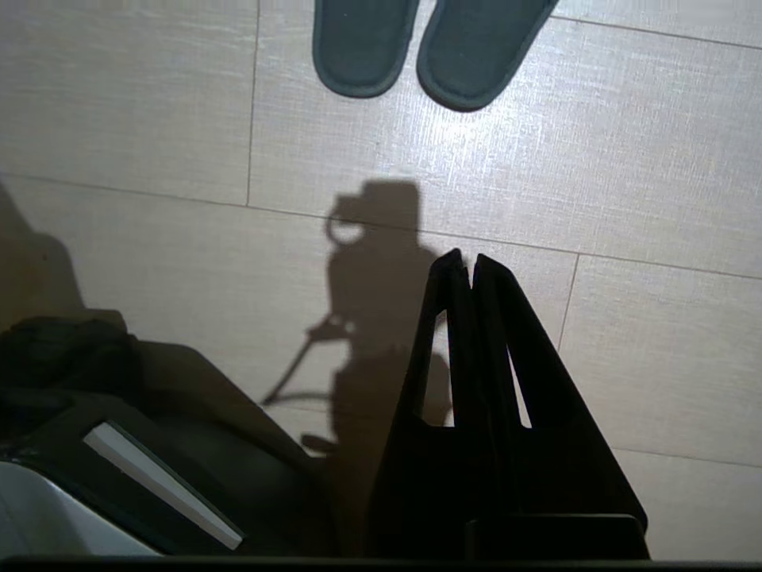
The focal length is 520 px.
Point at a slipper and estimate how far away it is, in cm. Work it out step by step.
Location: (362, 26)
Opposite edges: (313, 48), (406, 48)
Span in the image = 406 - 313 = 93 px
Physical span ~ 8.0 cm
Depth = focal length * physical span / span in the image = 520 * 8.0 / 93 = 44.7 cm
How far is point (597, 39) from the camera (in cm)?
43.7
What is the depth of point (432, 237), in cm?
48.2
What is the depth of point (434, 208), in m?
0.475
